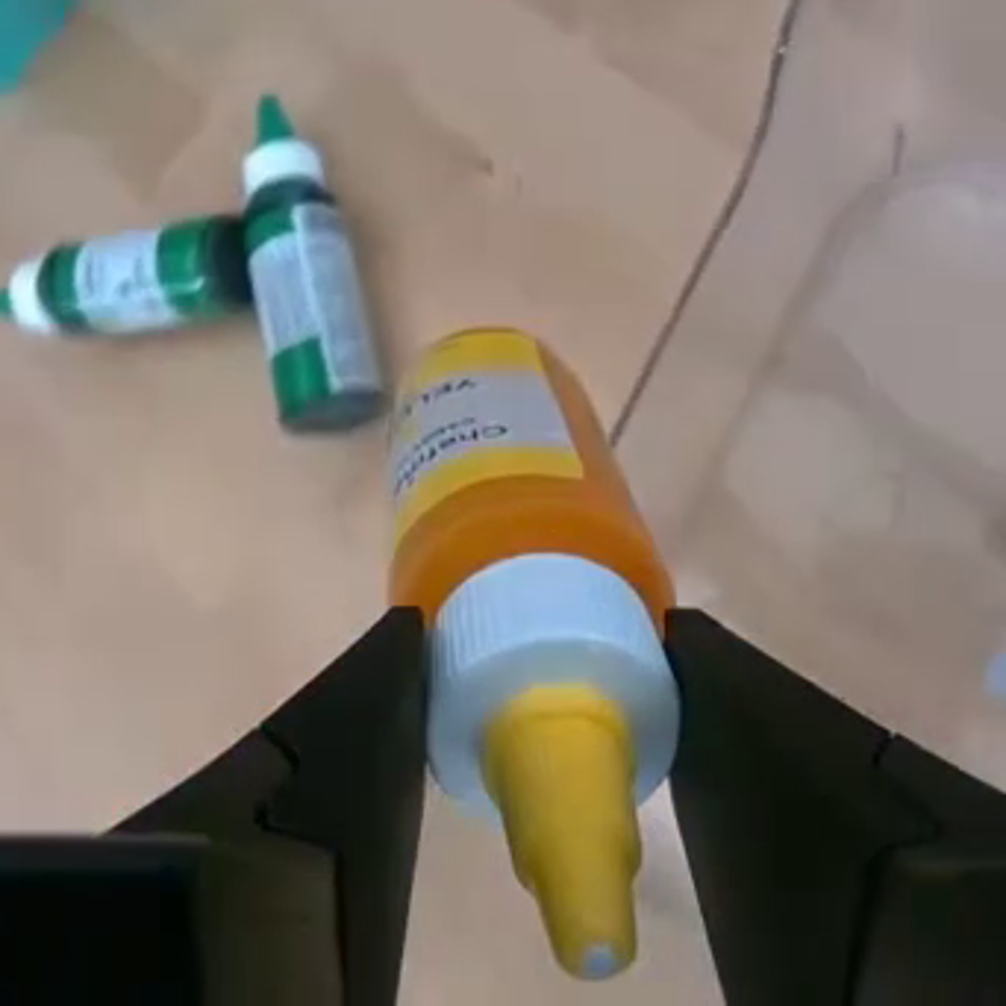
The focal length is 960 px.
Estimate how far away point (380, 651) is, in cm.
9.1
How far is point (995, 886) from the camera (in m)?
0.049
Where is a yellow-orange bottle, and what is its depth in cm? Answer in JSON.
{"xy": [530, 575], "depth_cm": 9.9}
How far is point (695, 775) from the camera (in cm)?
9.0
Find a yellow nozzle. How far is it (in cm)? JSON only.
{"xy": [554, 742], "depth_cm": 8.7}
